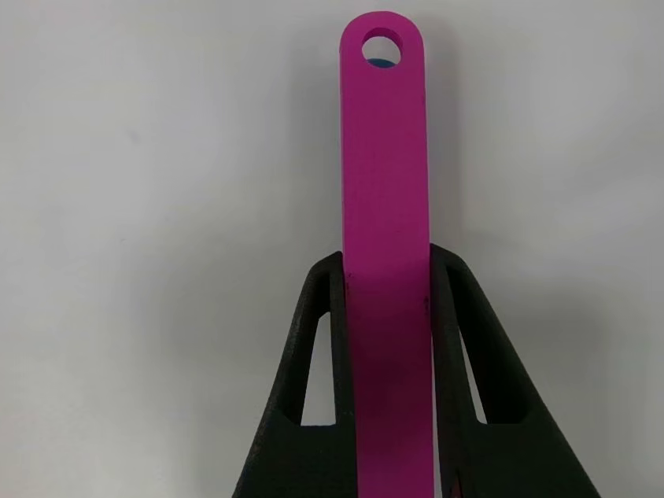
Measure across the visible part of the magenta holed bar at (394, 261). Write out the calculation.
Physical span ≈ 2.0 cm
Edges: (343, 263), (429, 261)
Span in pixels = √((429 - 343)² + (263 - 261)²) = 86 px
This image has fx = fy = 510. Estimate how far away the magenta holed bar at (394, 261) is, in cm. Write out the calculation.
Distance from the camera = focal length · physical span / span in pixels = 510 · 2.0 / 86 = 11.9 cm
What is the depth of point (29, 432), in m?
0.139
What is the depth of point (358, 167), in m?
0.119
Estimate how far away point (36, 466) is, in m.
0.138
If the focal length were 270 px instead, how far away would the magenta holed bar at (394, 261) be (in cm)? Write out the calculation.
Distance from the camera = focal length · physical span / span in pixels = 270 · 2.0 / 86 = 6.3 cm
